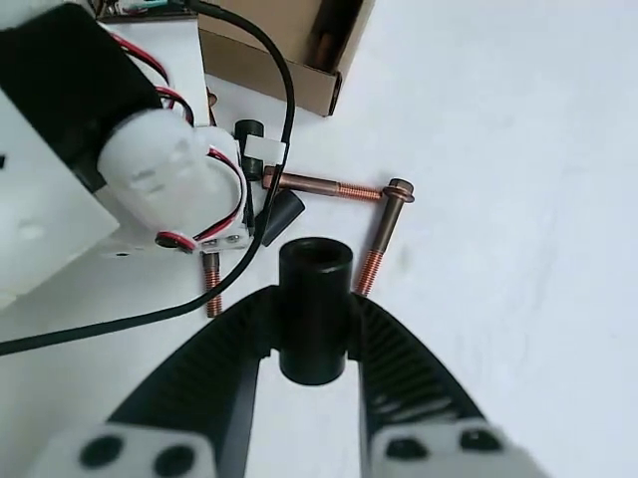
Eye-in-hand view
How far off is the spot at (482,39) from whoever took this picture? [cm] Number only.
30
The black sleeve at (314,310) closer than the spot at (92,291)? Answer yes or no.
Yes
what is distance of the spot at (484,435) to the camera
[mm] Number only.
78
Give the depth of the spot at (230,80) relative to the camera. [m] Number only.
0.28
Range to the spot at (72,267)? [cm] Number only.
26
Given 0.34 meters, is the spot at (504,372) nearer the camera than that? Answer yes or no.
Yes
